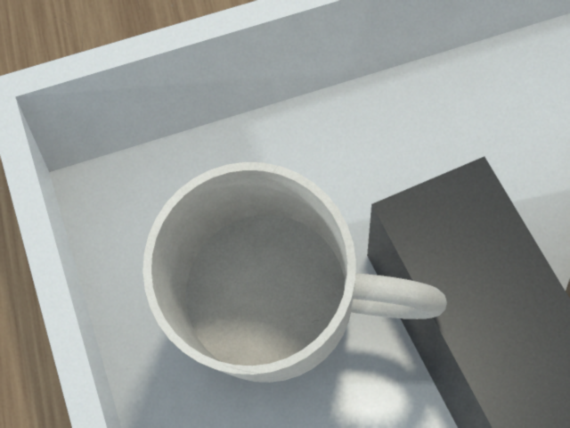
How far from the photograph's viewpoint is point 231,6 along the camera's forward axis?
0.63 meters

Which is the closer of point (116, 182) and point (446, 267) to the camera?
point (446, 267)

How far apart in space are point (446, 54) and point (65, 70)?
199mm

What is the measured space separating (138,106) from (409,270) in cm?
15.6

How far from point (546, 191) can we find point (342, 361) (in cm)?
13.2

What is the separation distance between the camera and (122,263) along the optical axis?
0.56m

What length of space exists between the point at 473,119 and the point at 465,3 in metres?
0.06

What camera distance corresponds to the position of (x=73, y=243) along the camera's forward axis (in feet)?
1.86

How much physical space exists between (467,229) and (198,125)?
0.520 feet

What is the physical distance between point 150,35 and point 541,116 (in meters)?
0.20

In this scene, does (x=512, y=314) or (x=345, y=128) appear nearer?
(x=512, y=314)

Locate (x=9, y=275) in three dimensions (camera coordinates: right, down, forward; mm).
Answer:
(-132, 29, 566)

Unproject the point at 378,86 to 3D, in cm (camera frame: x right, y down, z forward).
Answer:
(4.7, -6.4, 60.1)

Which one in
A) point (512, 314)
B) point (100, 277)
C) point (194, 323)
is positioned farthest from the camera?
point (100, 277)

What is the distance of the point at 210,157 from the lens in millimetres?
586

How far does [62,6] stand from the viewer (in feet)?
2.07

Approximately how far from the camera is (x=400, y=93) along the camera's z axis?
599mm

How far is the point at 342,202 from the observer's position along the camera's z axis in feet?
1.88

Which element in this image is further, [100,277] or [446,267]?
[100,277]

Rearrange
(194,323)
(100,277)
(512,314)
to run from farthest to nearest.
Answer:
(100,277) > (194,323) > (512,314)

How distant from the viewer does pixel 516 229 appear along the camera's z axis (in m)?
0.50

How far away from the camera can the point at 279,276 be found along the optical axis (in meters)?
0.52

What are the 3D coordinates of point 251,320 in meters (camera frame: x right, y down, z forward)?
(-0.015, 0.047, 0.520)
